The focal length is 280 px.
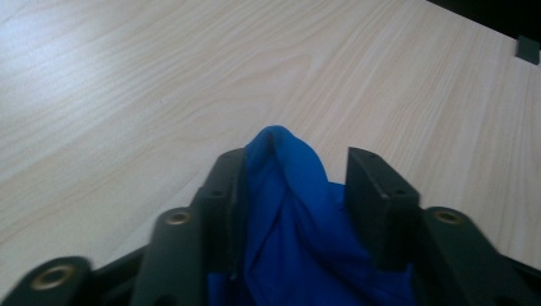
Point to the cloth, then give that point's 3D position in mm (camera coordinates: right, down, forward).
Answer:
[290,211], at (8, 25, 120)

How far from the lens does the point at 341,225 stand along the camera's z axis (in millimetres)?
105

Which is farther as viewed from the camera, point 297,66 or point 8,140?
point 297,66

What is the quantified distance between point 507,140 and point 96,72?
0.278 m

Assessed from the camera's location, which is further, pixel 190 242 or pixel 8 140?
pixel 8 140

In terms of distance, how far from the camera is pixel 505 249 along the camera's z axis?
0.144 metres

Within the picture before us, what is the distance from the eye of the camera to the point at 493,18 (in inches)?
12.23

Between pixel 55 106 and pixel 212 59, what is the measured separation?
0.096 m

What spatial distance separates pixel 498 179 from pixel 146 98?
221 mm

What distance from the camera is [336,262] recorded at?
0.103m

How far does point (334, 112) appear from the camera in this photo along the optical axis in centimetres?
18.1

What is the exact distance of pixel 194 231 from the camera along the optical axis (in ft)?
0.205

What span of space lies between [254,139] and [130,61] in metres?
0.099

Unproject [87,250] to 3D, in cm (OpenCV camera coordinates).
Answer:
(-7.5, 4.0, 11.1)

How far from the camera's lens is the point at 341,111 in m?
0.182

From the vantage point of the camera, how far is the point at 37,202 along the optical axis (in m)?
0.119

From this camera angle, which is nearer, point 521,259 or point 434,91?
point 521,259

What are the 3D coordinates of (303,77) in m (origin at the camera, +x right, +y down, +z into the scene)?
(0.023, -0.054, 0.196)
